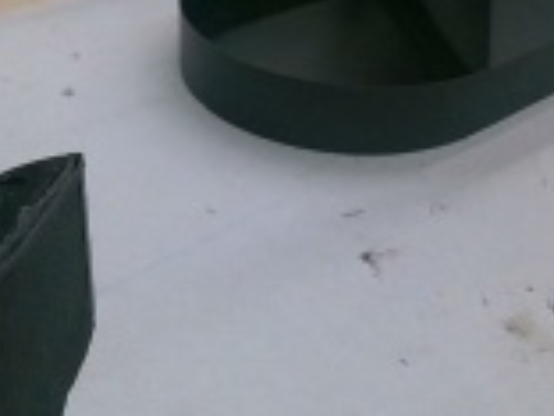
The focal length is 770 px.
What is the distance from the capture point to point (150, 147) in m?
0.297

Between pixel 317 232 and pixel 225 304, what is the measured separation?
46 mm

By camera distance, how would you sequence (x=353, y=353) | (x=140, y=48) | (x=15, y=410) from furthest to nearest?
1. (x=140, y=48)
2. (x=353, y=353)
3. (x=15, y=410)

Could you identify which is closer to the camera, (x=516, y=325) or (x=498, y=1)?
(x=516, y=325)

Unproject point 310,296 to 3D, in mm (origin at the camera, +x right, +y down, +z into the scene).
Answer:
(10, 27, 237)

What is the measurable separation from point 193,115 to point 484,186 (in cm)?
11.9

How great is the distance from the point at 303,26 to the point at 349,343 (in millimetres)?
211

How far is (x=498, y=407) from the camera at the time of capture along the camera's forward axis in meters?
0.209

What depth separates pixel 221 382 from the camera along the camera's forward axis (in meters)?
0.210

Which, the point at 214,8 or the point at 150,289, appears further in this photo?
the point at 214,8

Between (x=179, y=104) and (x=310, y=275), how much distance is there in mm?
115

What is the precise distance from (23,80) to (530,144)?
21.7cm

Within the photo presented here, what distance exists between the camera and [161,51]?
1.191 ft

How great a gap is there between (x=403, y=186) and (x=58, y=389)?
20.9 centimetres

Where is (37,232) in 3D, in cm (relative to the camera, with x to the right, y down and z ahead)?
(-2.7, 0.3, 8.5)

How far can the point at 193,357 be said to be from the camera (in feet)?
0.708

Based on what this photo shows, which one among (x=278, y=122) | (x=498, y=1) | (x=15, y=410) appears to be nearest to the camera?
(x=15, y=410)

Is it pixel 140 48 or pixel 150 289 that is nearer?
pixel 150 289

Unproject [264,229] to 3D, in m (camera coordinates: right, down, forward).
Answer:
(-0.004, 0.007, 0.262)

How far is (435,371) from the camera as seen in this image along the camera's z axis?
0.217 metres

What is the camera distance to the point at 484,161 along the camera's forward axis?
30.1 centimetres

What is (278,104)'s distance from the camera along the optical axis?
0.293 metres

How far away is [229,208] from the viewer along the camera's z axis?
27.0 centimetres
